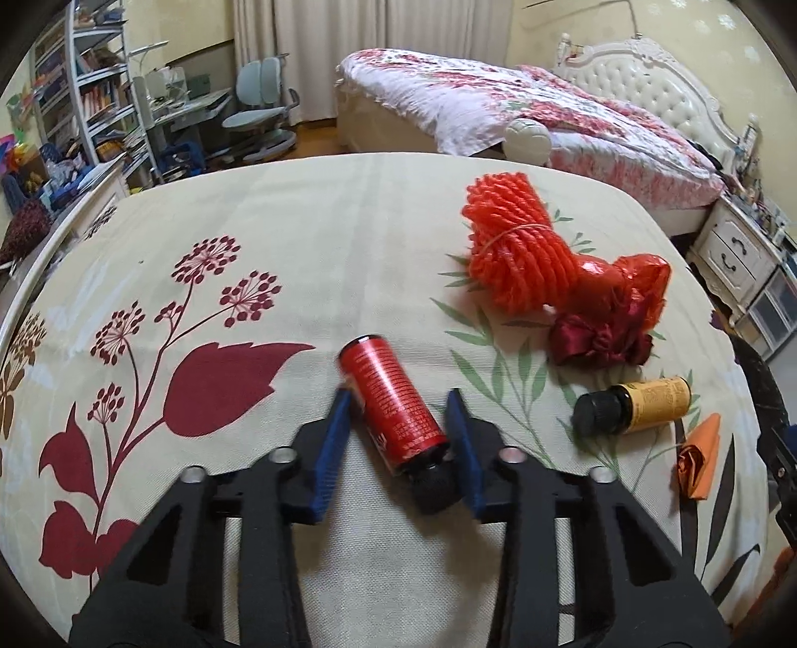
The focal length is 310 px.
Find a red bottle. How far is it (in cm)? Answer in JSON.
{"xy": [408, 437], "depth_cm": 9.6}
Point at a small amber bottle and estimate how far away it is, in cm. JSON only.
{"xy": [635, 405], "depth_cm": 9.9}
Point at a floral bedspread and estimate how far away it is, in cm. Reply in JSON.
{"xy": [461, 102], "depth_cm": 53.0}
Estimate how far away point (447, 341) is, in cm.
14.6
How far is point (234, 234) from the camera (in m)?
0.205
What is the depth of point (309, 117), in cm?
221.6
